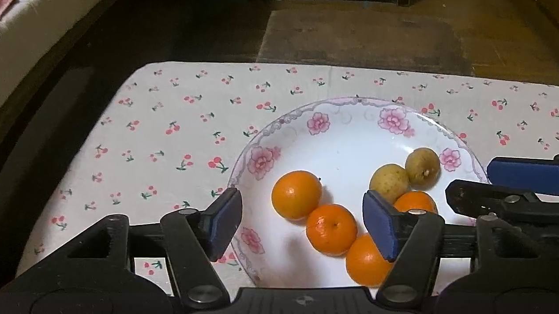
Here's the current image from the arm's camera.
The horizontal direction the yellow fruit at pixel (421, 162) must move in the image to reach the orange at pixel (331, 226) is left.
Vertical direction in the photo, the orange at pixel (331, 226) to the yellow fruit at pixel (421, 162): up.
Looking at the image, the orange at pixel (331, 226) is positioned relative to the white floral plate at pixel (340, 140) in this vertical direction: down.
